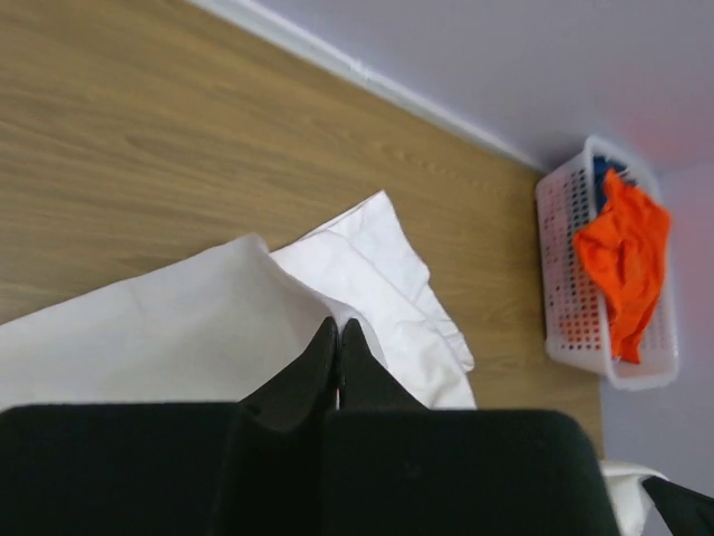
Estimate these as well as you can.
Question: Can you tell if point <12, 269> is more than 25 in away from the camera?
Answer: No

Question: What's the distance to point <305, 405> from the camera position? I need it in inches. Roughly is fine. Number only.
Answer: 3

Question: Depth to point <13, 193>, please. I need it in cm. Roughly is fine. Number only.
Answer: 28

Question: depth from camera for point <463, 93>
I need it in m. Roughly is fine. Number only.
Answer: 0.54

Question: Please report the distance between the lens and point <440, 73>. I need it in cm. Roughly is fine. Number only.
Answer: 50

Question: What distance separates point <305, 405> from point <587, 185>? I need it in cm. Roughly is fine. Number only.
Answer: 61

